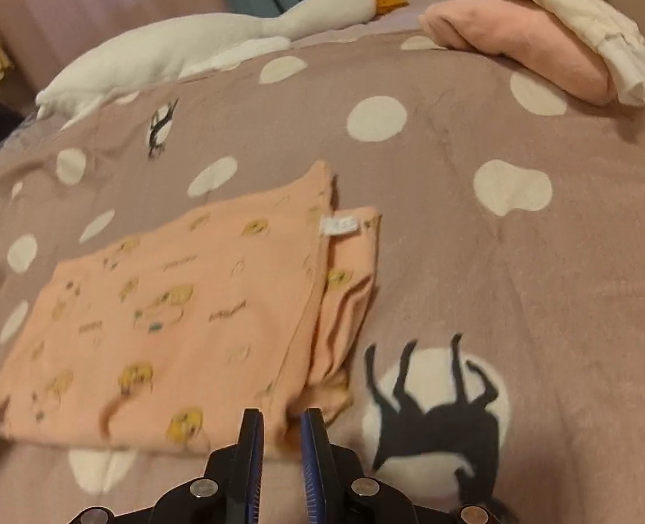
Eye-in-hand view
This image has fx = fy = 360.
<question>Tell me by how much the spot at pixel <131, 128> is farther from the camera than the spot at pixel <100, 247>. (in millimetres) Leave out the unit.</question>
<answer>116</answer>
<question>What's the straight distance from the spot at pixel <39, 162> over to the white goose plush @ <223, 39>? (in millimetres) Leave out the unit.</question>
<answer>427</answer>
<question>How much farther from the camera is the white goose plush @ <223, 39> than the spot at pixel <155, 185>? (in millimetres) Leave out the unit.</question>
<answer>165</answer>
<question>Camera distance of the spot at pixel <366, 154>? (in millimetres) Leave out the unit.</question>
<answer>338</answer>
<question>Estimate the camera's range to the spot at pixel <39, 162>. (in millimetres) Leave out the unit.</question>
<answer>503</answer>
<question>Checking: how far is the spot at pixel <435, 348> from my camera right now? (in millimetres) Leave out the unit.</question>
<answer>169</answer>
